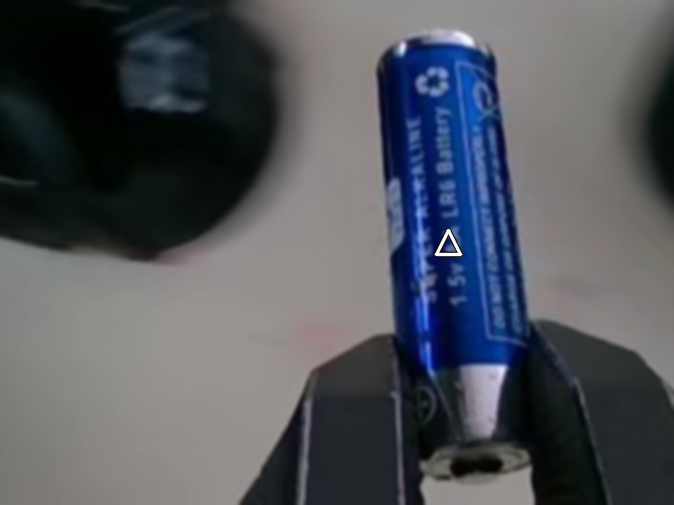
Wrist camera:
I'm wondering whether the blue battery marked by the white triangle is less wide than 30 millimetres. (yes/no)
Yes.
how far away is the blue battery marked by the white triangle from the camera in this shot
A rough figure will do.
In this image, the depth of the blue battery marked by the white triangle is roughly 100 millimetres.
